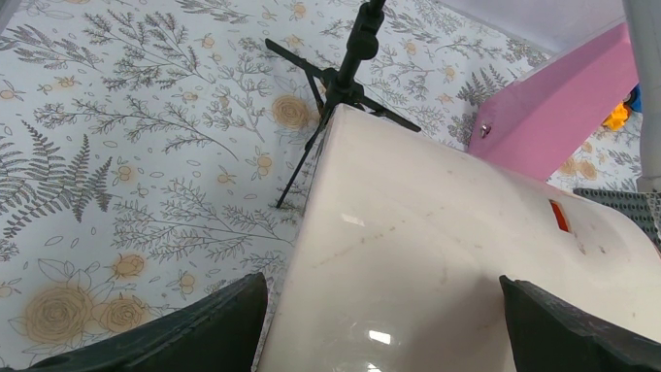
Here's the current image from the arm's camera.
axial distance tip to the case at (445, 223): 1.9cm
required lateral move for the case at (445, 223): right
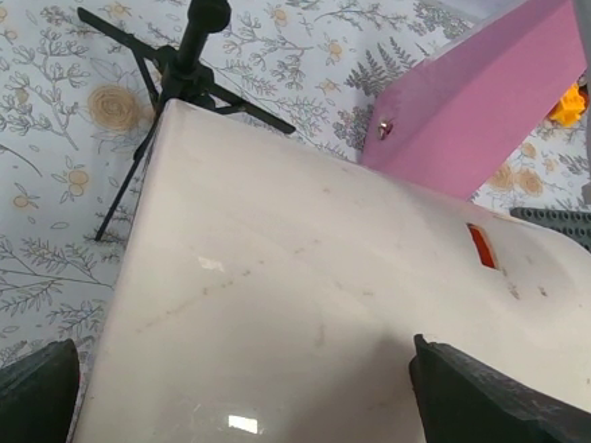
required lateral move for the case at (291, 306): right
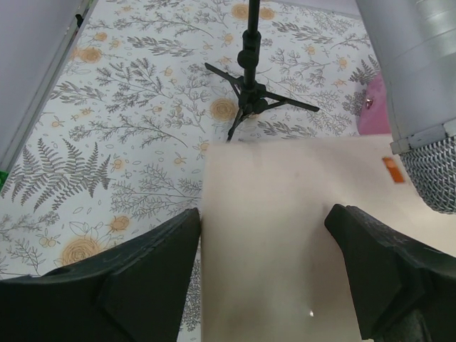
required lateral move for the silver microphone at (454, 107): right
